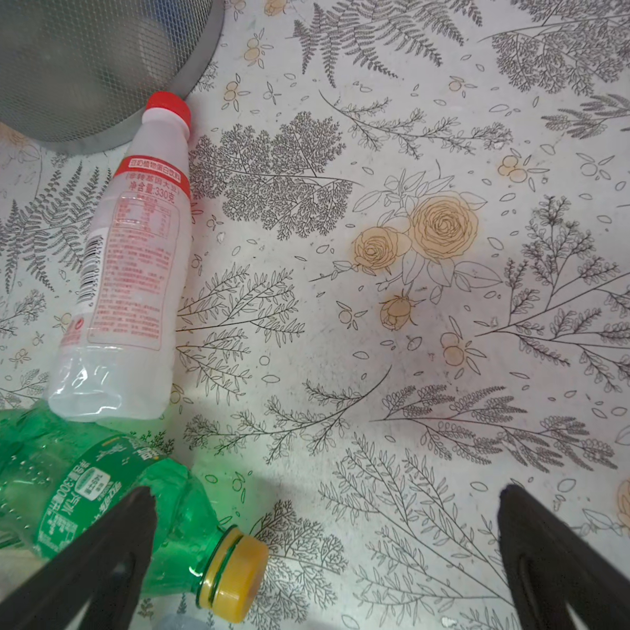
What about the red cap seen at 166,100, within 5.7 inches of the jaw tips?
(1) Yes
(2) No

2

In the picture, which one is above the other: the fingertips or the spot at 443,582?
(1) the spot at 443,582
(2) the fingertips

2

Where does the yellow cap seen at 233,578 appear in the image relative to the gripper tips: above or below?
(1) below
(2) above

1

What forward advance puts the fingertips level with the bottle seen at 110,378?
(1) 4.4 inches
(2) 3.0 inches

2

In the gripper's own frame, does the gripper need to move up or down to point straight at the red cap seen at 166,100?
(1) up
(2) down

1

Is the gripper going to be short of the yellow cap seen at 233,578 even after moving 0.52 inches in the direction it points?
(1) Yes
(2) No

1

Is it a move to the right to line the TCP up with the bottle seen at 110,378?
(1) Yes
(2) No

2

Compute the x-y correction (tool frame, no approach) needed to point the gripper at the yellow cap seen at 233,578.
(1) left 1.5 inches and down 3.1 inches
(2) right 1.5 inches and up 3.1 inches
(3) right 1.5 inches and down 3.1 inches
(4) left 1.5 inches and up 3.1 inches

1

